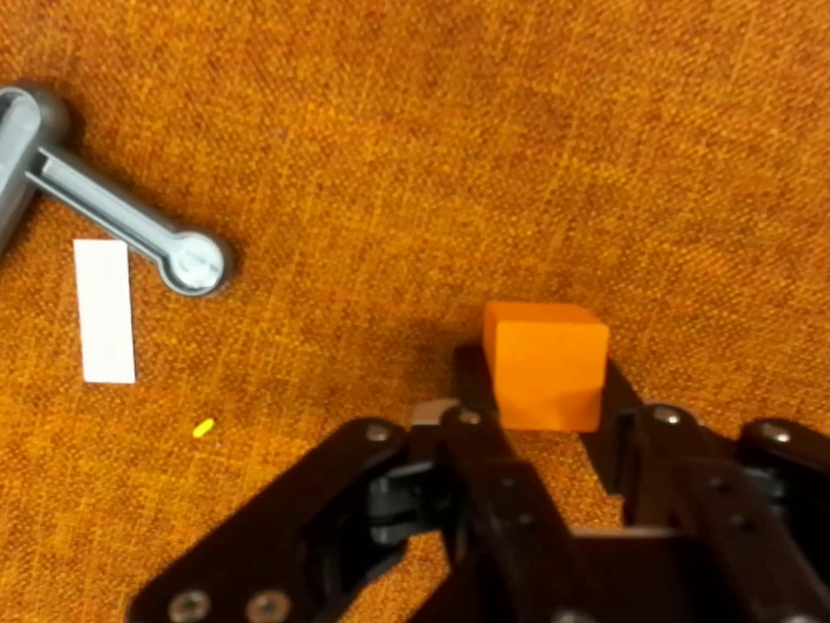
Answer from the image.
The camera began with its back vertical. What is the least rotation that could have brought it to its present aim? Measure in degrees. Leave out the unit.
81
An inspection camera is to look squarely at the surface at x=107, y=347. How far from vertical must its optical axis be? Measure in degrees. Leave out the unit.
1
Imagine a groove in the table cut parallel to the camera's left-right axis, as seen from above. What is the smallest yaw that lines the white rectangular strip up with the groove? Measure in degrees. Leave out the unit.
90
